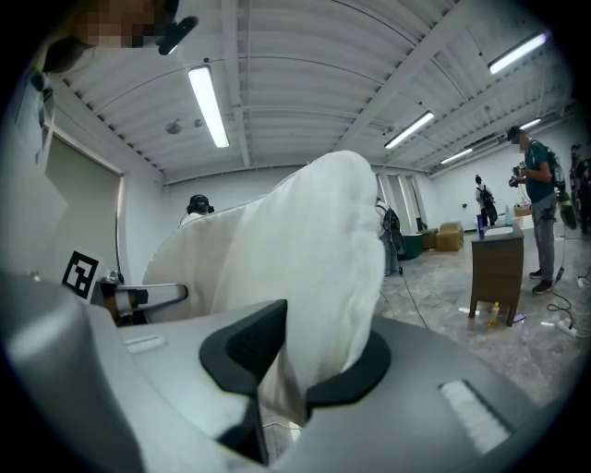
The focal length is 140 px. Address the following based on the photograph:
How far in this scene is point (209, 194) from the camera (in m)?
2.64

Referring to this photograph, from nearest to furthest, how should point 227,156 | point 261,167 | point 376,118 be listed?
point 376,118, point 227,156, point 261,167

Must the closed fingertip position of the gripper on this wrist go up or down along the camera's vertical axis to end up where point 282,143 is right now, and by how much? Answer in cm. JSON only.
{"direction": "up", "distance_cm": 183.9}

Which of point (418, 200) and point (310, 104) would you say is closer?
point (310, 104)

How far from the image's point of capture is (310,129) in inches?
85.99

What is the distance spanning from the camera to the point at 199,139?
69.25 inches

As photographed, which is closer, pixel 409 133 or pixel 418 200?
pixel 409 133

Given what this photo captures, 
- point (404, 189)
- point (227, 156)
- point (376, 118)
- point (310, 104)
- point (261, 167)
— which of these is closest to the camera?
point (310, 104)

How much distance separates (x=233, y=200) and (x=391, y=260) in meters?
3.60

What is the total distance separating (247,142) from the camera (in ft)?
7.24

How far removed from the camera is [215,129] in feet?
4.40

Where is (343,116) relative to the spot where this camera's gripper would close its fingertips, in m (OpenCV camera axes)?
(0.797, -2.066, 1.805)

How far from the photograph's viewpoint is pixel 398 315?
4.223 feet

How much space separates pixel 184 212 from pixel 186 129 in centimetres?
168.2

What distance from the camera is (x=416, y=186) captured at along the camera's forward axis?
162.26 inches

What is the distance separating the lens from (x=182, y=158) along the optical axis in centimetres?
202.7

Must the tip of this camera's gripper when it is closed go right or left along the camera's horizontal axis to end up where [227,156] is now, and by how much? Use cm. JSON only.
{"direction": "left", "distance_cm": 142.2}

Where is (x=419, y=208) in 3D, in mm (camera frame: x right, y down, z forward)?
(4533, -967, 4182)

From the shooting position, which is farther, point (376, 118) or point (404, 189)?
point (404, 189)

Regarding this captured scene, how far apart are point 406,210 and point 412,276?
298.7 centimetres

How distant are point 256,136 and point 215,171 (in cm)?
115.8

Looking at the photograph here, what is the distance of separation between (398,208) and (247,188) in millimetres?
4525

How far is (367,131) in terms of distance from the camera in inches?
91.72

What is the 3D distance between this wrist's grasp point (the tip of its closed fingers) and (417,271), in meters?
3.30

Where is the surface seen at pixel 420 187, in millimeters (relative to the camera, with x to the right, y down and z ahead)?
(4599, -1737, 4093)

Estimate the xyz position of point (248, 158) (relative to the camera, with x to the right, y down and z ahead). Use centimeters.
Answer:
(-100.2, -155.4, 256.9)

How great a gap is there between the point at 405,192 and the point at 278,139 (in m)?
4.43
